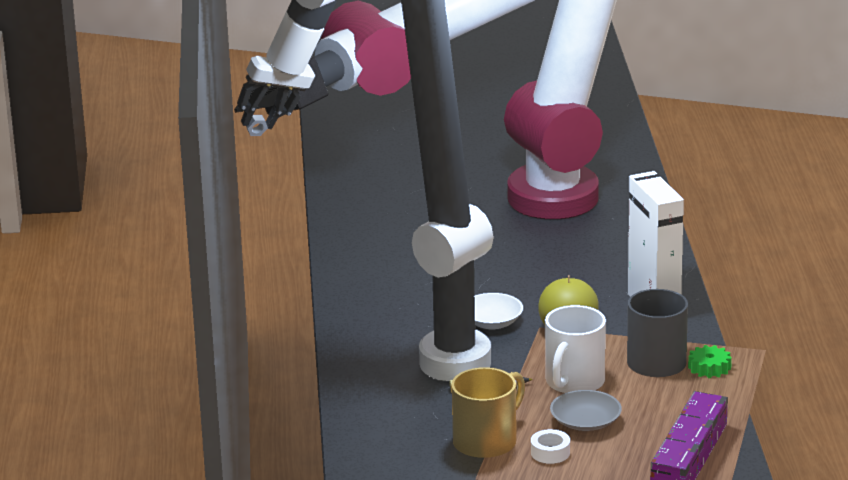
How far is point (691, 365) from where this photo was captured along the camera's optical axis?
335.5 cm

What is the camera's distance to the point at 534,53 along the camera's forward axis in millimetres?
4298

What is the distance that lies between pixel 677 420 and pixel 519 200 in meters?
0.674

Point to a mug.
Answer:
[657,332]

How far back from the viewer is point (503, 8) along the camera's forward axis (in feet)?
11.932

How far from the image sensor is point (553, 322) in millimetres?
3340

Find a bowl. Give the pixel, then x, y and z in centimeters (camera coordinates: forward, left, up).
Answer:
(496, 310), at (351.0, -9.9, -9.6)

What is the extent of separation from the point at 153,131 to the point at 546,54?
216.4 cm

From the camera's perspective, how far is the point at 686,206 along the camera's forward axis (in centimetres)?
534.3

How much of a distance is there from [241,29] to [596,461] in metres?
3.094

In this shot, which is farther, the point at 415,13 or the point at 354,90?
the point at 354,90

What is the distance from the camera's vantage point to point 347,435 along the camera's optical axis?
3244 millimetres

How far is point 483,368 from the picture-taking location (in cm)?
321.9

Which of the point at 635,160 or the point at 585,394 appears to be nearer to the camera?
the point at 585,394

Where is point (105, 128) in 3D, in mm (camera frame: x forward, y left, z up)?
(5753, 711, 249)

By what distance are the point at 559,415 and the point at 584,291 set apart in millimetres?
227

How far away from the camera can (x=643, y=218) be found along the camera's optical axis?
344.8 cm

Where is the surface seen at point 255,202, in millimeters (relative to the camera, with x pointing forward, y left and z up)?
(5408, 354, 79)

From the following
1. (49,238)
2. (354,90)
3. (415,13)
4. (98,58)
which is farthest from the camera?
(98,58)
